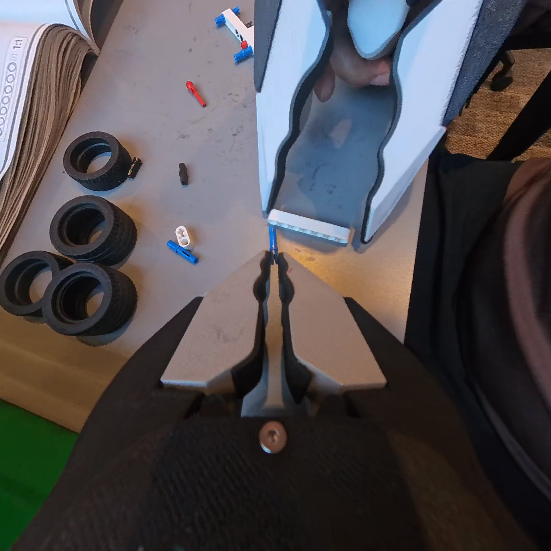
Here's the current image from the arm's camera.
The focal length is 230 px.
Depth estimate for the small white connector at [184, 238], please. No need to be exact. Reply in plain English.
It's 6 inches away.
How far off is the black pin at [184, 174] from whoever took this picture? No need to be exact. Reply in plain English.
It's about 7 inches away.
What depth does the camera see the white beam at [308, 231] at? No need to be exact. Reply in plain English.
I'd estimate 6 inches.
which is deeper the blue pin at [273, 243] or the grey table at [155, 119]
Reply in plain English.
The grey table is further.
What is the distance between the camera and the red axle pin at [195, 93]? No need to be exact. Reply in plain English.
Close to 7 inches.
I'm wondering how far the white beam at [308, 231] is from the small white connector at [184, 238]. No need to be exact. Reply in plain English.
Straight line: 3 inches.
